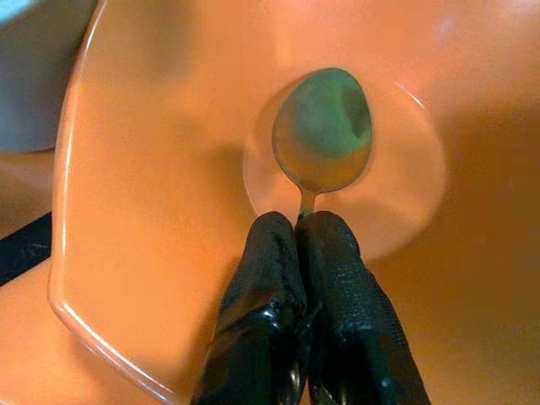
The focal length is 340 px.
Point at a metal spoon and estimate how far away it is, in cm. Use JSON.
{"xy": [325, 131], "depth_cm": 13.5}
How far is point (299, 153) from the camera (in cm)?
13.7
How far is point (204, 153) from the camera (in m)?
0.130
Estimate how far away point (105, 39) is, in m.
0.103
